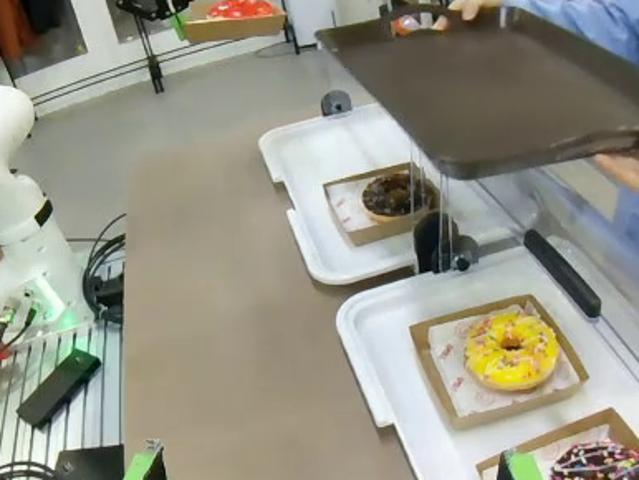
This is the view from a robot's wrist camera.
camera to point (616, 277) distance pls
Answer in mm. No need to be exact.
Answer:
Around 629 millimetres.
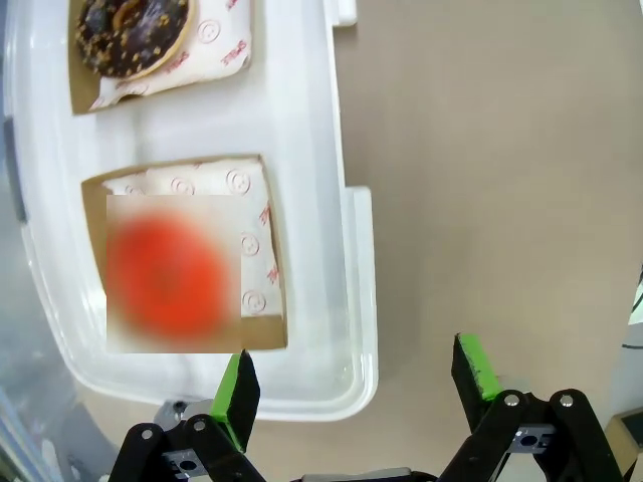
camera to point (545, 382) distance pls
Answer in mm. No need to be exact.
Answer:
Around 274 millimetres.
